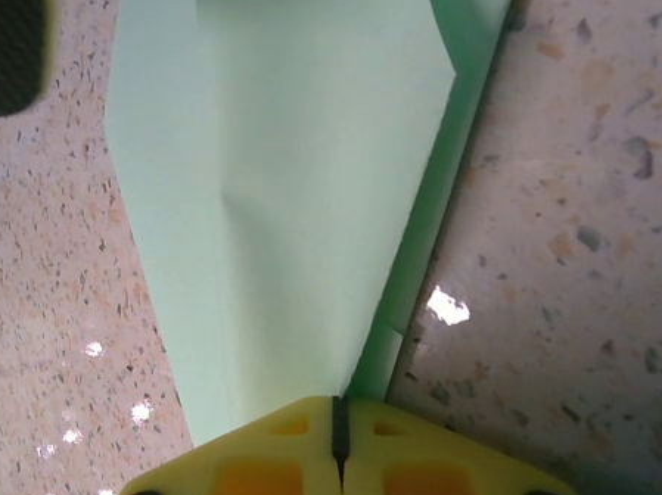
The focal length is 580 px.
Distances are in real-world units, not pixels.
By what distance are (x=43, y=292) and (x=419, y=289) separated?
146 mm

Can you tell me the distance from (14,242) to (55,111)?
0.203 feet

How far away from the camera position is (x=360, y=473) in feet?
0.223

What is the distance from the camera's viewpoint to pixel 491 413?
79 millimetres

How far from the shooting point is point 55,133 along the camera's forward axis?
0.529 feet

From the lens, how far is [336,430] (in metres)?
0.079

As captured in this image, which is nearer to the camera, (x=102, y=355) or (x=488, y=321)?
(x=488, y=321)

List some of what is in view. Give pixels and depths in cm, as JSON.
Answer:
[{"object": "paper", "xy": [289, 151], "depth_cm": 9.4}]

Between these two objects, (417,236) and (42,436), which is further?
(42,436)

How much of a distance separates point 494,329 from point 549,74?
3.3 cm

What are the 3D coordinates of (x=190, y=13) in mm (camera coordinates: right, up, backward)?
(-27, 45, -109)

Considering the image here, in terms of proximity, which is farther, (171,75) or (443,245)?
(171,75)

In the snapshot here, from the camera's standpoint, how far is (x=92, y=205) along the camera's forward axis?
0.499 ft

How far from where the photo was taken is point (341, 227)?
9.0 centimetres

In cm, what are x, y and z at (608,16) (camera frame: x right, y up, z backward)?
(3.0, 2.5, -6.0)

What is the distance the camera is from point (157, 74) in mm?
121

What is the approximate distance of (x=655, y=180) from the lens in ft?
0.198

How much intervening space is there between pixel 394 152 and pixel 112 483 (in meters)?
0.141
